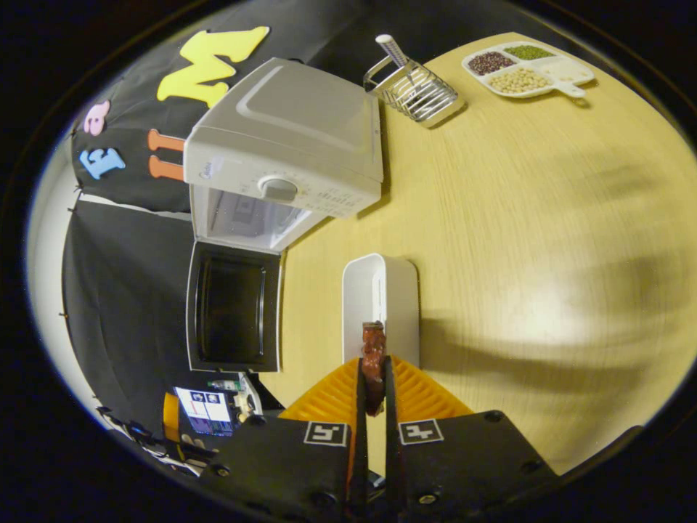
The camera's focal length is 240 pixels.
[request] Estimate, in the real 3D scene, the distance from the food @ x=375, y=348 to point x=226, y=399. Round it.
[reply] 157 centimetres.
[request] Is the separation between the food @ x=375, y=348 and the camera under 6 centimetres?
[reply] Nope.
[request] How far off is point x=226, y=399 from whoever took this picture? Round it.
[reply] 108 centimetres.
[request] Camera-to-point x=358, y=122 range? Round it.
[reply] 27 centimetres.
[request] Tell me the distance from the camera to point x=413, y=390. Round it.
[reply] 9 centimetres.
